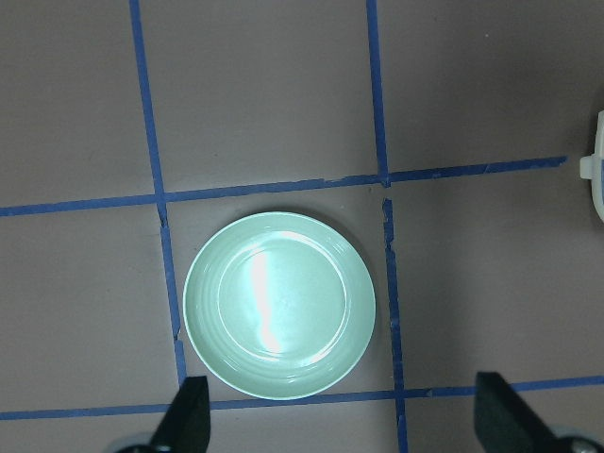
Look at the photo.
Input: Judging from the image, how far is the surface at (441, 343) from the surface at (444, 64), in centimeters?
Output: 29.7
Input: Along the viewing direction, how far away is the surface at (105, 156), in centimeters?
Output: 47.3
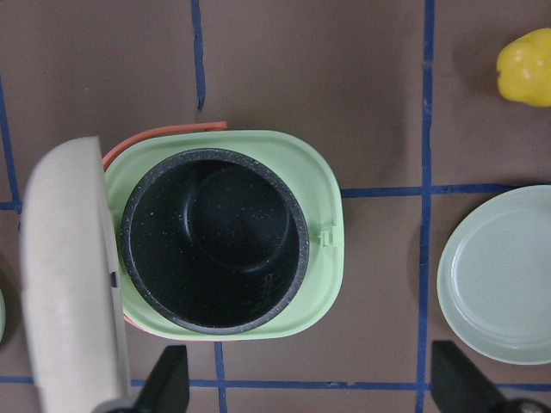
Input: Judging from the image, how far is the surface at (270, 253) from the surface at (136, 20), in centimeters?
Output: 29.1
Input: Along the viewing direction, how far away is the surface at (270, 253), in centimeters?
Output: 40.5
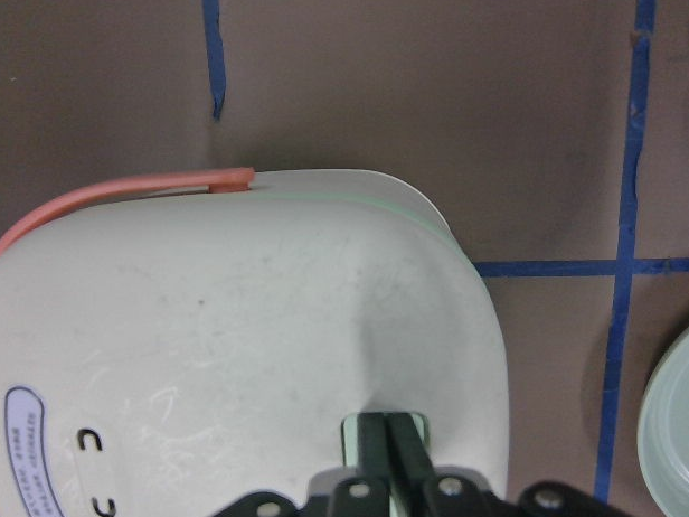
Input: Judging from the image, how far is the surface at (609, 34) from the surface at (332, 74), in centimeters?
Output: 15.4
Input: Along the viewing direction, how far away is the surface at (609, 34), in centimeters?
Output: 27.8
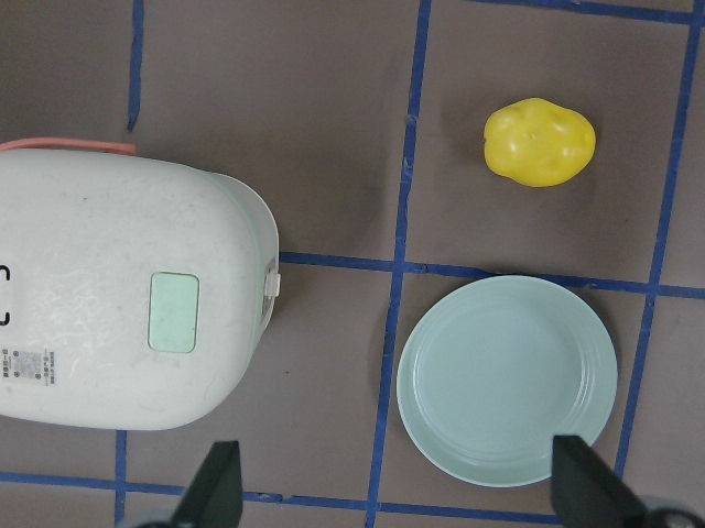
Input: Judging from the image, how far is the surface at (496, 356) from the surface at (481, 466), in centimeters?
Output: 10.8
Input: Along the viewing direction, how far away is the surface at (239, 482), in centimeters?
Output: 14.8
